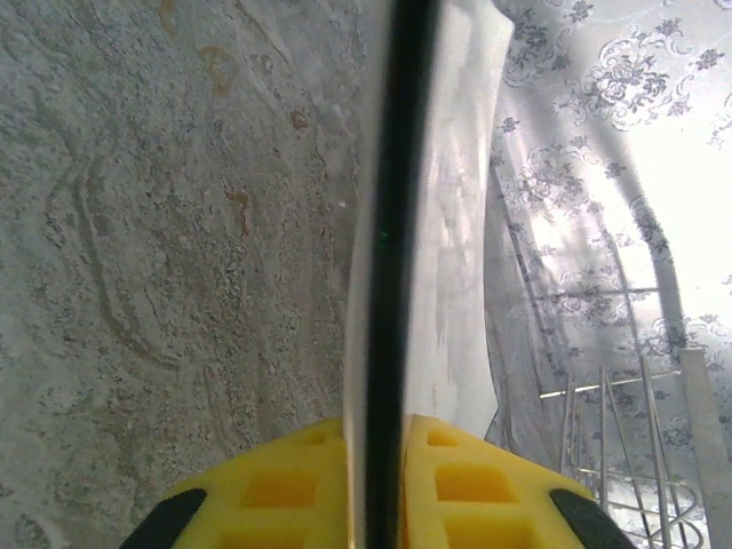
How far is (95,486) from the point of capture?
90 millimetres

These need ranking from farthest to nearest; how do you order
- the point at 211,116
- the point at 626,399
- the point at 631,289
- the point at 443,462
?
1. the point at 626,399
2. the point at 631,289
3. the point at 211,116
4. the point at 443,462

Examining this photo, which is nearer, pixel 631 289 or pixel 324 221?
pixel 324 221

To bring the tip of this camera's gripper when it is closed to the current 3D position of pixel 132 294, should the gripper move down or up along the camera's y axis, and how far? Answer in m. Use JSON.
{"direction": "up", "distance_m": 0.031}

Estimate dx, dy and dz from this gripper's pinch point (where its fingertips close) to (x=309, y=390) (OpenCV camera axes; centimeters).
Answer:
(-2.1, 0.2, 5.3)

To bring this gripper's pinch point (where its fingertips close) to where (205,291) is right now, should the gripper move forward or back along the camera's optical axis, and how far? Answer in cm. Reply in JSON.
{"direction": "forward", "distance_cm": 2.6}

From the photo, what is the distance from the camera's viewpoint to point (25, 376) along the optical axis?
0.273 feet

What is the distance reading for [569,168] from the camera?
0.356 m

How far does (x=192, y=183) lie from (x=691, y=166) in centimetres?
34.8

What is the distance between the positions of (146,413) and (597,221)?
1.198ft

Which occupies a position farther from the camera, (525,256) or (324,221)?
(525,256)

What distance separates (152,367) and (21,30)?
76 millimetres

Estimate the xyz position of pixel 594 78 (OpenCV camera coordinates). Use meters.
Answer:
(0.159, -0.141, 0.317)

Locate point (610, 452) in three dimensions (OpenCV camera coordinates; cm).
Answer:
(26.1, 19.4, 48.7)

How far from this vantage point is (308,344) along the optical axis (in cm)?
14.8

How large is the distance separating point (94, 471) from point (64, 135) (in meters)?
0.071

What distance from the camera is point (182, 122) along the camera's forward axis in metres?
0.120

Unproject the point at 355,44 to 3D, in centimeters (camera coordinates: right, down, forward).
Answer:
(-0.7, -10.5, 20.2)

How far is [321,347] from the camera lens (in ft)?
0.505

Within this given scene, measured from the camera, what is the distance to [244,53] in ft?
0.470

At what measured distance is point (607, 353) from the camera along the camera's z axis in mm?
428

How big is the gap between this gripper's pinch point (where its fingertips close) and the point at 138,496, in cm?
5.4

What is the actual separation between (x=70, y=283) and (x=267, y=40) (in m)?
0.106

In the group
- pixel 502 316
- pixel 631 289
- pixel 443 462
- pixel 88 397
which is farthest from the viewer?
pixel 631 289

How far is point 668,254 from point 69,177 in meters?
0.403

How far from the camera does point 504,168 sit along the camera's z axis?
0.377 metres

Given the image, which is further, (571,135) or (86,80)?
(571,135)
